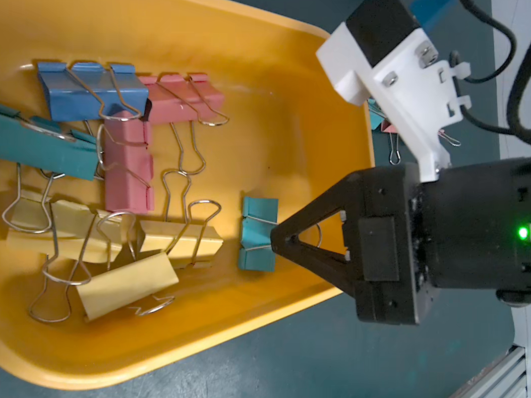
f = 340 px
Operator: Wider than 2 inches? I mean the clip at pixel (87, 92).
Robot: Nope.
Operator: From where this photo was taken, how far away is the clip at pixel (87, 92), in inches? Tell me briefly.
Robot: Somewhere near 6.9 inches.
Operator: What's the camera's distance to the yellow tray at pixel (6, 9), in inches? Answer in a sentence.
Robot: I'd estimate 5.4 inches.
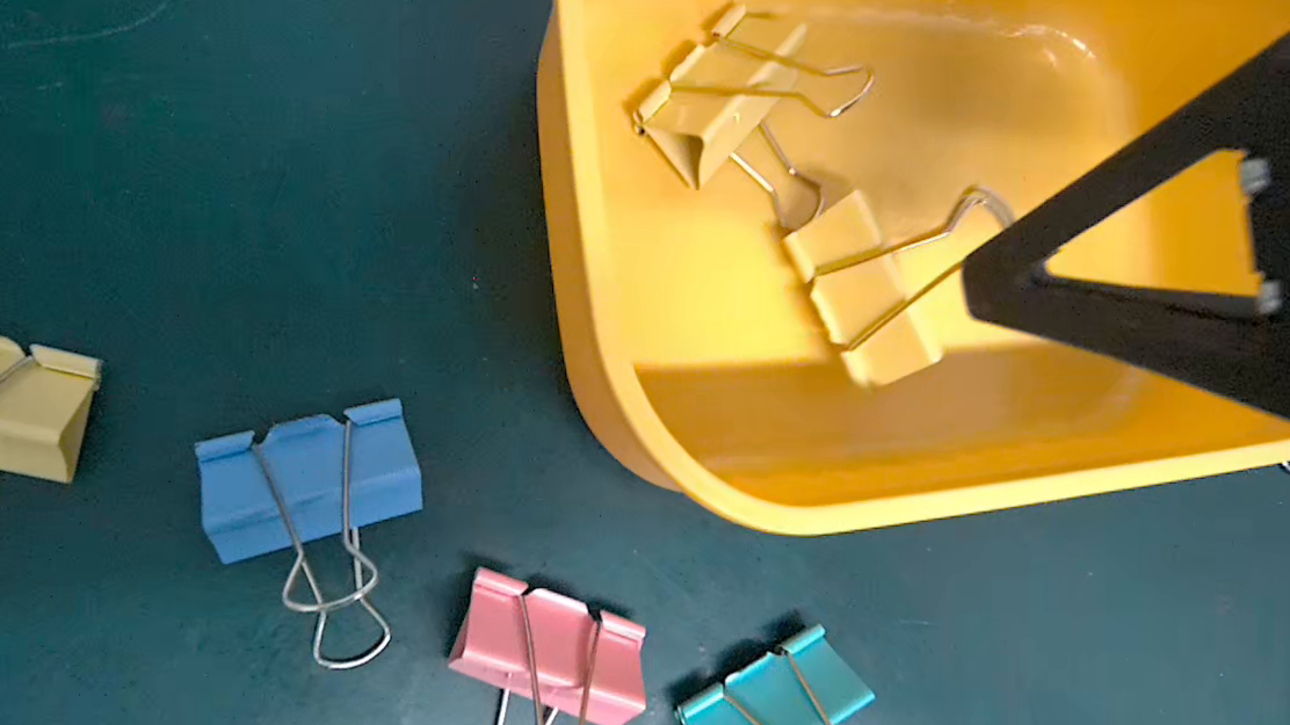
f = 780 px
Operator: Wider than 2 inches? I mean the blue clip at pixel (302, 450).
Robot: Nope.
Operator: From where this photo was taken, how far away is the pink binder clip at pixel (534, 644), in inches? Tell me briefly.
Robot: Somewhere near 8.1 inches.
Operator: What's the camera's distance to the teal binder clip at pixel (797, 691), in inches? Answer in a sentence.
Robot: I'd estimate 9.1 inches.
